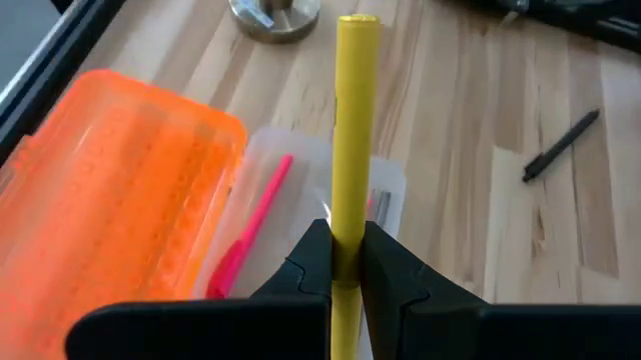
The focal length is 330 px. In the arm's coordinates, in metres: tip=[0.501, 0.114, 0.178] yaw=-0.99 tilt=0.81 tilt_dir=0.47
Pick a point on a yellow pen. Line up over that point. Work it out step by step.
Yellow pen: at (353, 130)
Spot straight below the gripper: (352, 239)
Offset right in the picture ≈ -0.008 m
Offset up in the picture ≈ 0.015 m
Picture right, in the arm's axes = (cos(yaw), sin(yaw)) = (cos(-0.99), sin(-0.99)) = (0.549, -0.836)
Picture up, in the arm's axes = (-sin(yaw), cos(yaw)) = (0.836, 0.549)
Move = offset right * picture right + offset up * picture up = -0.008 * (0.549, -0.836) + 0.015 * (0.836, 0.549) = (0.008, 0.015) m
New position = tip + move = (0.501, 0.114) + (0.008, 0.015) = (0.509, 0.129) m
Distance to move = sqrt(0.008^2 + 0.015^2) = 0.017 m
Lined up to begin with (within 0.02 m)? 0.017 < 0.02, so yes
